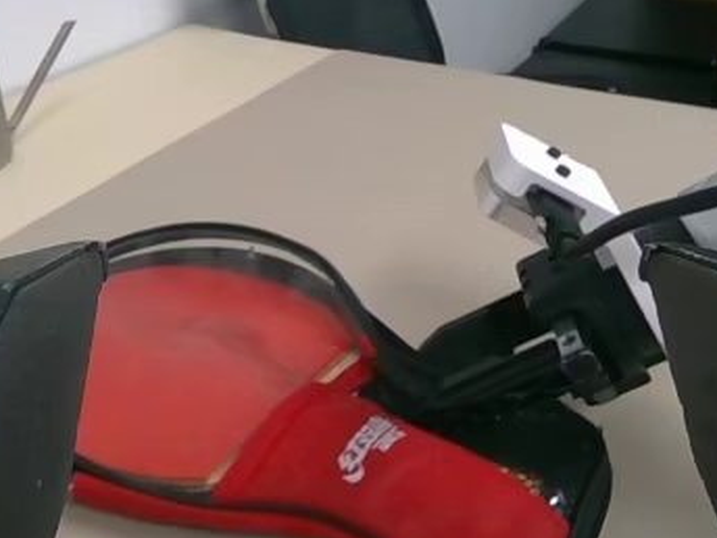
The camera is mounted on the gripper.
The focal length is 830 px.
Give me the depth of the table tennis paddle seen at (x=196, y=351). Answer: About 38.6 cm.
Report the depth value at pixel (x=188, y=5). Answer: About 88.9 cm.
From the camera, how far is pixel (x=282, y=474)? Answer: About 32.2 cm.
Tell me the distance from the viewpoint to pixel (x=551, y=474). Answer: About 32.6 cm.
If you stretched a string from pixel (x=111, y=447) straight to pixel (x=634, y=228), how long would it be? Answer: About 21.8 cm.
